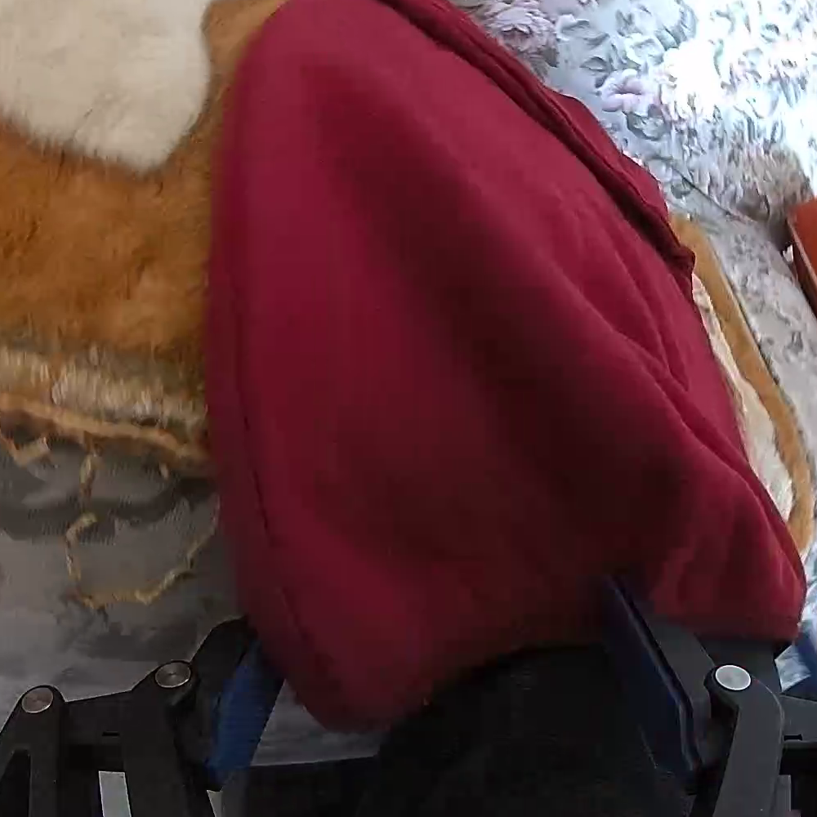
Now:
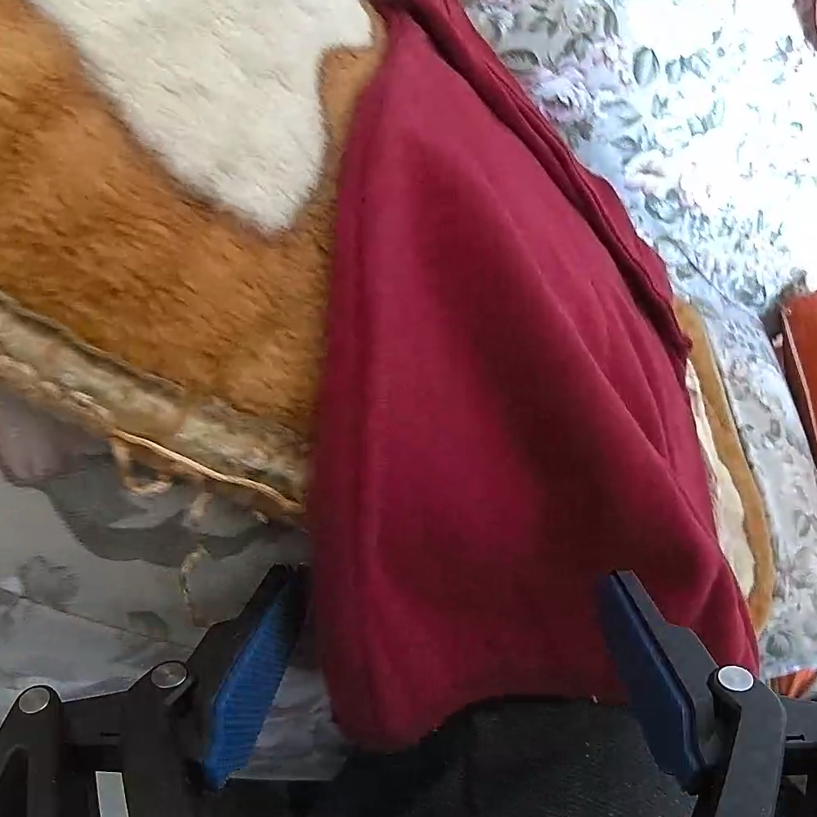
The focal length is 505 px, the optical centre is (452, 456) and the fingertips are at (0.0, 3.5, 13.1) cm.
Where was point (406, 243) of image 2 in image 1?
[302, 157]
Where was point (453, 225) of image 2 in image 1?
[367, 138]
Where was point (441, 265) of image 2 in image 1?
[353, 179]
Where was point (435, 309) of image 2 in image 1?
[347, 224]
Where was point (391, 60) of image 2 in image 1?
out of view
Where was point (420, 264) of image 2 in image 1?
[322, 177]
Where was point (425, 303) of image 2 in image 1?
[332, 218]
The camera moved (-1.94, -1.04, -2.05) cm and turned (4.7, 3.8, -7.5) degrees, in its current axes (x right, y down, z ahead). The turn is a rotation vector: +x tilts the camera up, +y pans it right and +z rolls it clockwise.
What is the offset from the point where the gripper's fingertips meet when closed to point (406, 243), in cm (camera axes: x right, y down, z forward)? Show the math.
In image 1: (302, 157)
Lens distortion: too large to triangulate
Estimated depth ≈ 11.1 cm
Right of the camera ≈ -1.1 cm
Down from the camera ≈ -5.0 cm
Offset = (right, down, depth) − fingertips = (-1.1, -5.0, 11.1) − (0.0, 3.5, 13.1) = (-1.1, -8.5, -2.0) cm
Is that point where the fingertips would close? no
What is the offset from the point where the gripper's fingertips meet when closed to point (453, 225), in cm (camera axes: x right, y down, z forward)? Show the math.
In image 1: (367, 138)
Lens distortion: too large to triangulate
Estimated depth ≈ 11.7 cm
Right of the camera ≈ 0.0 cm
Down from the camera ≈ -5.8 cm
Offset = (right, down, depth) − fingertips = (0.0, -5.8, 11.7) − (0.0, 3.5, 13.1) = (0.0, -9.3, -1.4) cm
Is that point where the fingertips would close? no
